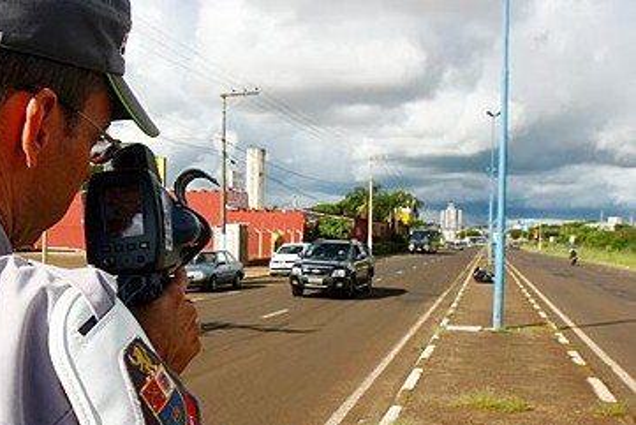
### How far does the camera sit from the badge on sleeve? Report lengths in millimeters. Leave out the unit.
836

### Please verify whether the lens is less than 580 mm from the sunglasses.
no

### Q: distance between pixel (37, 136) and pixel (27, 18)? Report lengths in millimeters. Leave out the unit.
89

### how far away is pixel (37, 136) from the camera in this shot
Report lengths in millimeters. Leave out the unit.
904

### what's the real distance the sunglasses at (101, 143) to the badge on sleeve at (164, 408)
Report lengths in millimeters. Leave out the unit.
237

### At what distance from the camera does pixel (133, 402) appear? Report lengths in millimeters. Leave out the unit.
821

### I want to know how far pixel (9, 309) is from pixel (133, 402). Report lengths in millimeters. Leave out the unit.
108

